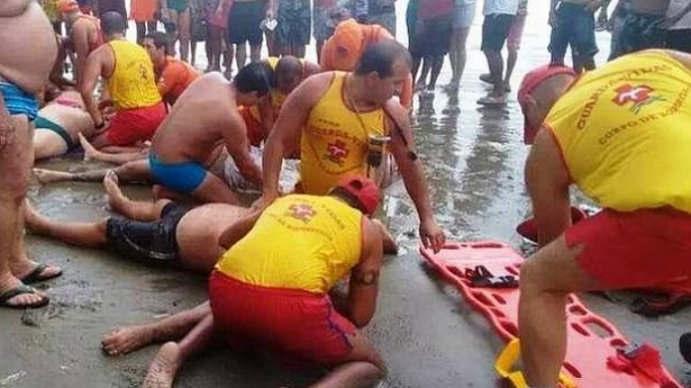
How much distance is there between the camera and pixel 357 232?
3.21 m

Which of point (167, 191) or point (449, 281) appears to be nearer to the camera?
point (449, 281)

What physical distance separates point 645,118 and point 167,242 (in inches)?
97.4

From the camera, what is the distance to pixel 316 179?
183 inches

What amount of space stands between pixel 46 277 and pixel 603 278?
2666 mm

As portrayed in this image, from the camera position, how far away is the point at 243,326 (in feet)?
10.3

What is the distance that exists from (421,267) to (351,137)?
0.82 metres

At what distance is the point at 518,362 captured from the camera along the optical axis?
349cm

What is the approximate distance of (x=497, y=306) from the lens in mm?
3963

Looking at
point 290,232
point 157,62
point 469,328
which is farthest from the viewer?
point 157,62

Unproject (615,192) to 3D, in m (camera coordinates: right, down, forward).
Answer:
(0.86, 0.00, 2.63)

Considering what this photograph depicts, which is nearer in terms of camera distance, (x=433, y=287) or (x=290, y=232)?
(x=290, y=232)

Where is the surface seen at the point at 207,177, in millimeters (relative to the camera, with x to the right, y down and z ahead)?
(-870, -106, 5219)

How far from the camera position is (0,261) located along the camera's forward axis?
145 inches

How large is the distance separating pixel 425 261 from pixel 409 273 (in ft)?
0.66

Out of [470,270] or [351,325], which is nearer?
[351,325]

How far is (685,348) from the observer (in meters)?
3.47

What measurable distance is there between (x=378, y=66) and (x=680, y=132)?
1822mm

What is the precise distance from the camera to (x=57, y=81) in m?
8.25

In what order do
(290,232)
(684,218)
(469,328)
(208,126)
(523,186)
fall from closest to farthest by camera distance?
1. (684,218)
2. (290,232)
3. (469,328)
4. (208,126)
5. (523,186)

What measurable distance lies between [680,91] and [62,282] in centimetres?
292

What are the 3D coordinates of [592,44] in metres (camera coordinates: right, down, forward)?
(2.58, -1.56, 8.63)

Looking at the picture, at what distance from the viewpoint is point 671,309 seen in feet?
13.6
